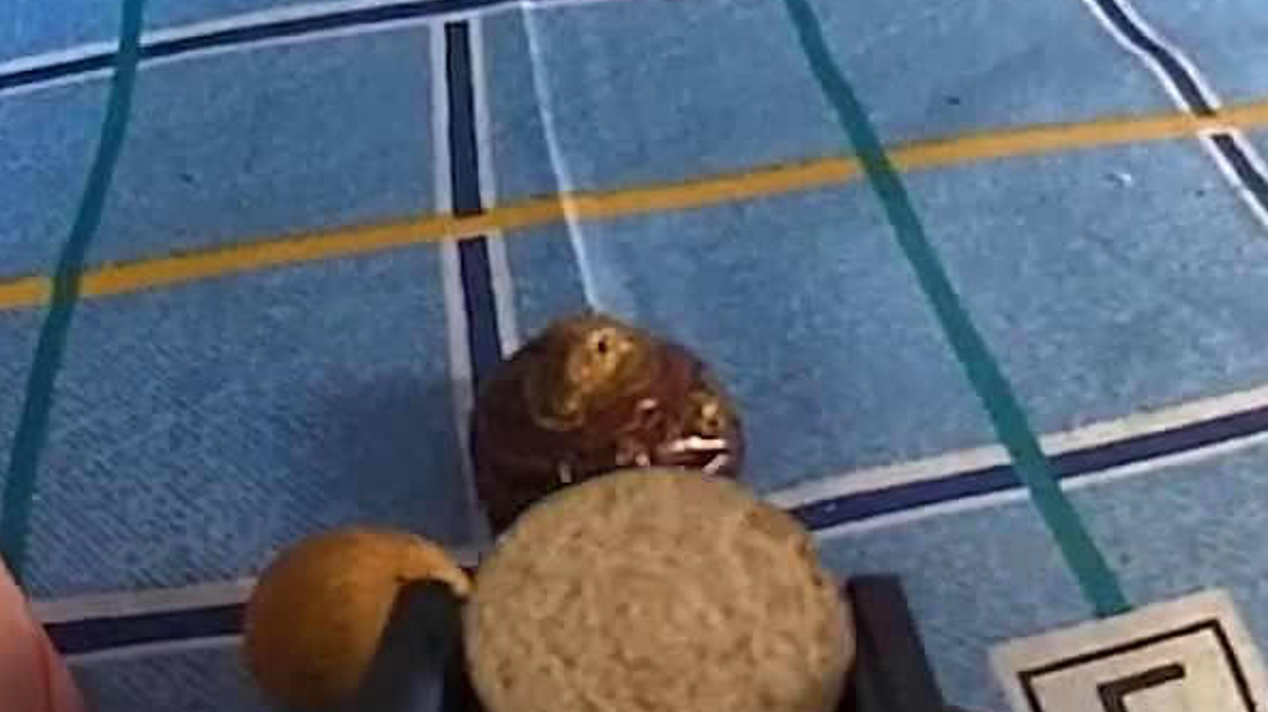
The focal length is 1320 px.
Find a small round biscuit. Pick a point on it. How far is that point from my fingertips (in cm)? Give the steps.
Where the fingertips would meet: at (645, 627), depth ≈ 13.1 cm
Small round biscuit: at (655, 623), depth ≈ 10.6 cm
Ahead = object depth - fingertip depth = 10.6 - 13.1 = -2.5 cm
Right of the fingertips ≈ 0.1 cm
Down from the fingertips ≈ -0.7 cm
Straight-line distance = √(ahead² + right² + down²) = √((-2.5)² + 0.1² + (-0.7)²) = 2.6 cm
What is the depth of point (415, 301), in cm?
22.4
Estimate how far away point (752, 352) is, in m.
0.21
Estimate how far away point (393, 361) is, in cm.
21.3
